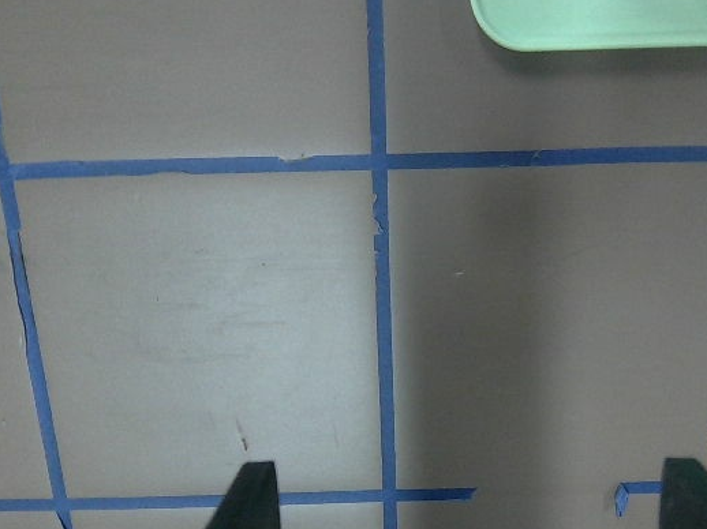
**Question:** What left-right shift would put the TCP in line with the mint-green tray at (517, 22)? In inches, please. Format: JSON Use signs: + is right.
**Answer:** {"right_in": 1.6}

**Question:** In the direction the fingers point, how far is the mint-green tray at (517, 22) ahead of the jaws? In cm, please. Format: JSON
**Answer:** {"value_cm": 26.7}

